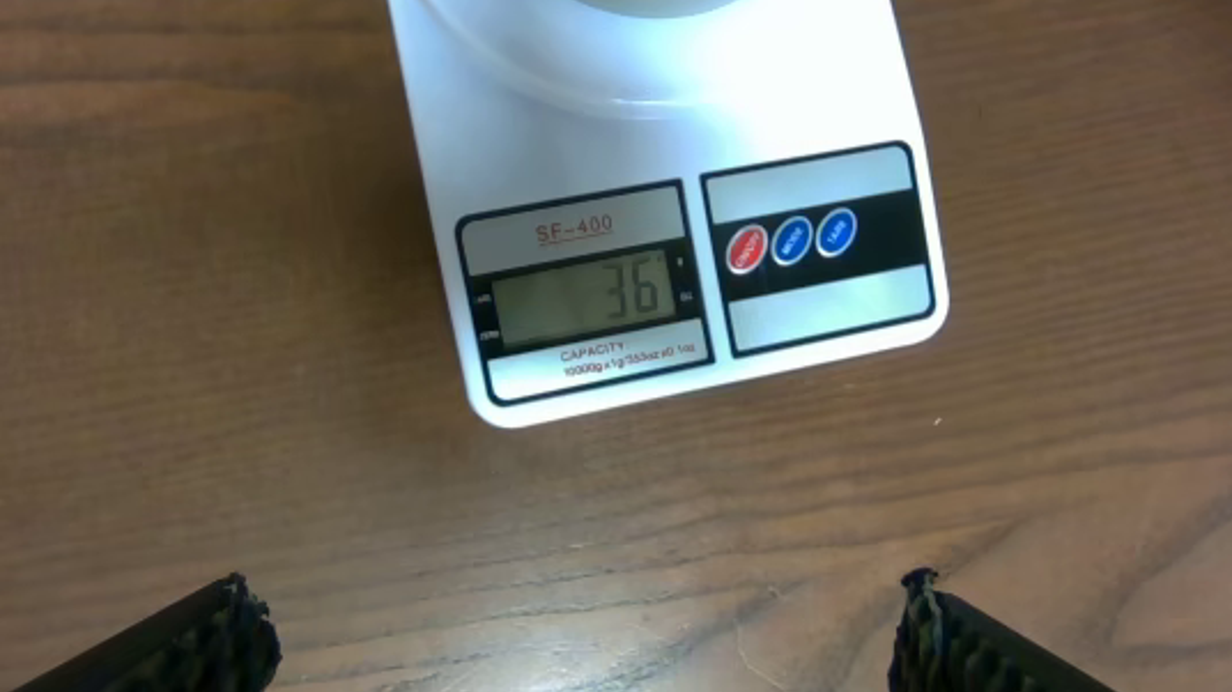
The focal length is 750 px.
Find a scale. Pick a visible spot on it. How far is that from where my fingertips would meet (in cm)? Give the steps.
Where the fingertips would meet: pixel (582, 636), depth ≈ 9.5 cm
Scale: pixel (672, 159), depth ≈ 21.9 cm
Ahead = object depth − fingertip depth = 21.9 − 9.5 = 12.4 cm
Right of the fingertips ≈ 2.5 cm
Down from the fingertips ≈ -9.6 cm
Total distance = √(ahead² + right² + down²) = √(12.4² + 2.5² + (-9.6)²) = 15.9 cm
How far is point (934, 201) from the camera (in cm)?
23.0
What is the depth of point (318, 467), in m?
0.222
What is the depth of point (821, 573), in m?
0.236
